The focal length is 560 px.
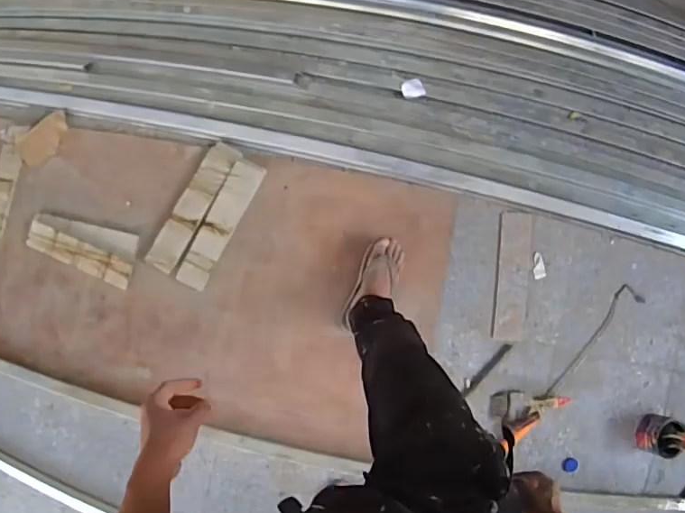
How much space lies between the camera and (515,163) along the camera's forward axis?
4.616 feet

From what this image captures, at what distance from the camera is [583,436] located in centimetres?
132.8

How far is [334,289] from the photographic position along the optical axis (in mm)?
1353

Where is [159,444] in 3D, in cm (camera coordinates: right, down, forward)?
(-19.0, 20.0, 54.1)

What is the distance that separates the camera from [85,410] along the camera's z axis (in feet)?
4.388

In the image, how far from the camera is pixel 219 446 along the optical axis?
4.350 feet

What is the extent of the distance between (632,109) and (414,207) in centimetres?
73.5

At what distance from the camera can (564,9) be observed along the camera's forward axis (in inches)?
54.96

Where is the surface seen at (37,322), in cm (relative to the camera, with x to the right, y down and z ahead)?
(-84.1, 19.1, 137.1)

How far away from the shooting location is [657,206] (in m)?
1.369

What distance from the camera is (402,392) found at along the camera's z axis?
733 mm

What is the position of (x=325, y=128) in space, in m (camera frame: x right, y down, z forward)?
(-0.042, -0.335, 1.434)

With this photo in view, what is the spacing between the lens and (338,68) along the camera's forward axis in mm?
1461

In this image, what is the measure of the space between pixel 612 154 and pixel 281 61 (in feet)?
3.145
